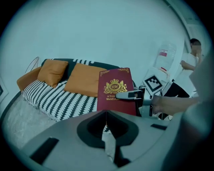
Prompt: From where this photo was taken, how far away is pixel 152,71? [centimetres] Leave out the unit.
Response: 61.6

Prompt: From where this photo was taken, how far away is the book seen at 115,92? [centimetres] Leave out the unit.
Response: 20.4

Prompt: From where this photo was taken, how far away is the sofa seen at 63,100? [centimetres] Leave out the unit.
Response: 35.8

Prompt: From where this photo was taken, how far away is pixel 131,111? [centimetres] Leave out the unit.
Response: 16.6

